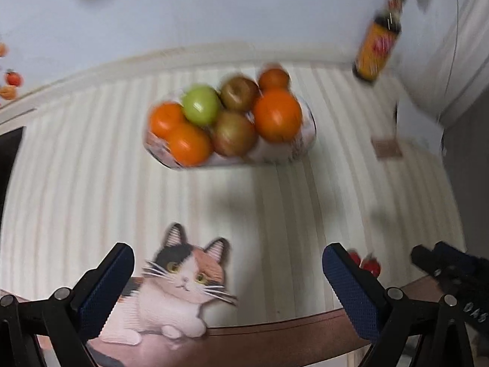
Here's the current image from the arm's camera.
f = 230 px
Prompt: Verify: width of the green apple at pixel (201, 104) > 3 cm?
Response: Yes.

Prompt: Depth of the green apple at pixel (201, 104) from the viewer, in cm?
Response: The green apple at pixel (201, 104) is at a depth of 29.0 cm.

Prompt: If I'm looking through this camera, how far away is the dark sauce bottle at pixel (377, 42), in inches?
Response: The dark sauce bottle at pixel (377, 42) has a depth from the camera of 12.8 in.

